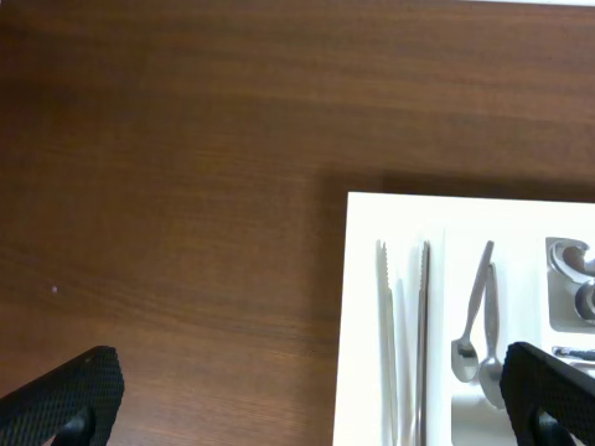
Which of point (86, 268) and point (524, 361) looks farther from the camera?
point (86, 268)

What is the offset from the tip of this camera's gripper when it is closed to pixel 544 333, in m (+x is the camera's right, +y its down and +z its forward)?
(0.208, 0.061, 0.236)

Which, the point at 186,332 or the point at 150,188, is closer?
the point at 186,332

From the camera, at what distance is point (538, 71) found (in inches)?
17.15

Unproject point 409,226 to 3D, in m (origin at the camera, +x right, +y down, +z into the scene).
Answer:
(0.109, 0.003, 0.385)

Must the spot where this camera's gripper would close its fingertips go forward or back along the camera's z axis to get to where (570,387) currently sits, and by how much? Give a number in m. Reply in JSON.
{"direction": "back", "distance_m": 0.026}

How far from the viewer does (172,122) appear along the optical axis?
1.588ft

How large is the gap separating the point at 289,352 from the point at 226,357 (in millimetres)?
65

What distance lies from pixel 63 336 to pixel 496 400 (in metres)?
0.44

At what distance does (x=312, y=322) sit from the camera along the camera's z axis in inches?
16.08

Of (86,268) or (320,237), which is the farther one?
(86,268)

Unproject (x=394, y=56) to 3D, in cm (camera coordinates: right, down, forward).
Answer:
(11.4, -19.5, 46.4)

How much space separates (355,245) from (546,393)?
29.5 cm

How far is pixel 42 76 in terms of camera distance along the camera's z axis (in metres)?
0.53

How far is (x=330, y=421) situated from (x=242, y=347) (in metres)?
0.11

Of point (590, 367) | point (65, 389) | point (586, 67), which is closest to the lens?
point (65, 389)

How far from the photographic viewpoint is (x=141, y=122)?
0.49 metres

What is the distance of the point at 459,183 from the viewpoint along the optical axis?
1.379 feet

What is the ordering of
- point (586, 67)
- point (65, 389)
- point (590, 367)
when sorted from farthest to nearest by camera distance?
point (586, 67) → point (590, 367) → point (65, 389)

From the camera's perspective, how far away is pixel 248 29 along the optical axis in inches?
19.67

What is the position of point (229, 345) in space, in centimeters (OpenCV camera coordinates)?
(-6.9, 12.5, 41.5)

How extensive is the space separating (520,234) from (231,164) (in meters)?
0.31

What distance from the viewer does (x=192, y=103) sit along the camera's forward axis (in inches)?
19.15

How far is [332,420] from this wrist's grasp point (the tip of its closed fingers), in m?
0.33

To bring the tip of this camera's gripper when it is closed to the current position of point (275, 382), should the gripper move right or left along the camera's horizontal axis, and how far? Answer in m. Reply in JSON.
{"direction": "left", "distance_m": 0.024}

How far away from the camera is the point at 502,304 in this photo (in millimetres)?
383

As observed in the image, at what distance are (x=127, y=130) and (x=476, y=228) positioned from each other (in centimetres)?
40.8
